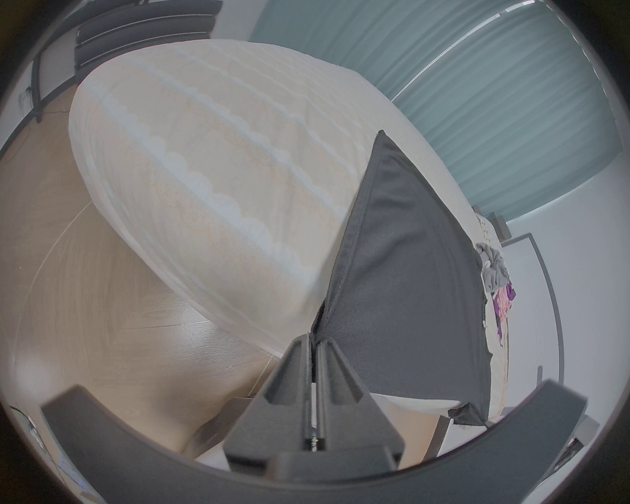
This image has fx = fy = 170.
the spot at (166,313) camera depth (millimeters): 358
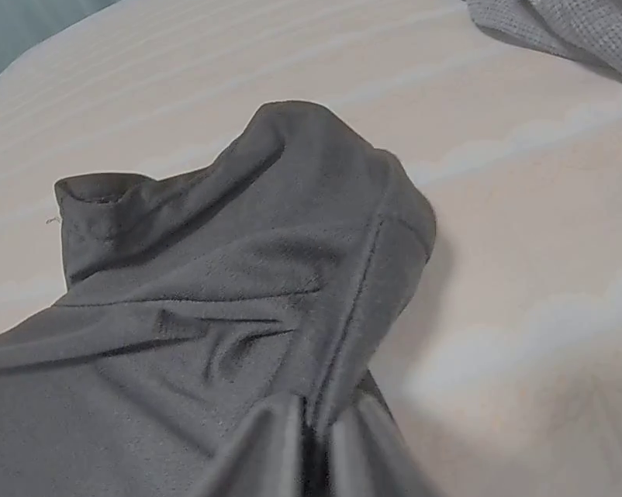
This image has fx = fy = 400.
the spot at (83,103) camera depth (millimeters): 374
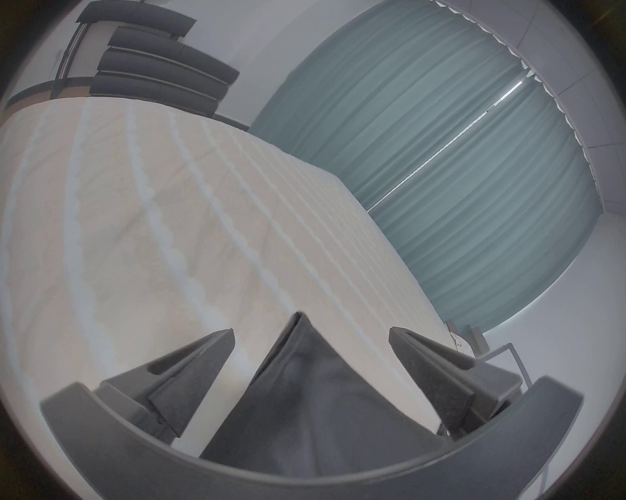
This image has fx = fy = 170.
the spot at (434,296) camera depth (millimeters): 1278
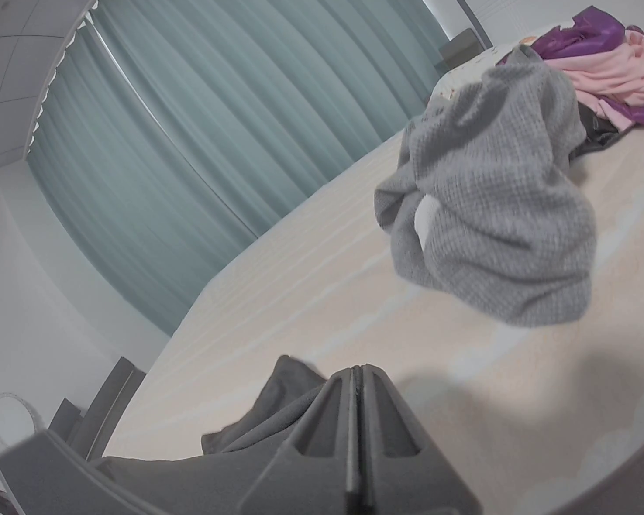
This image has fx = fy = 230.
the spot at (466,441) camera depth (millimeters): 72
